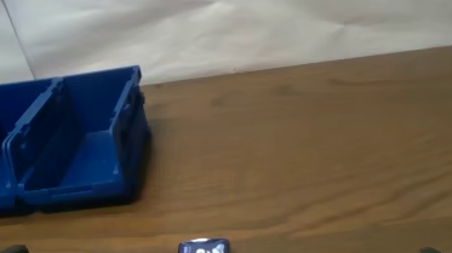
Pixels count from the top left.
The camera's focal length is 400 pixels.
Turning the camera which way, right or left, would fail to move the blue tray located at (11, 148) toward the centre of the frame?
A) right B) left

A

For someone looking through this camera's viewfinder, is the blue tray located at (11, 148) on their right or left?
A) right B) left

B

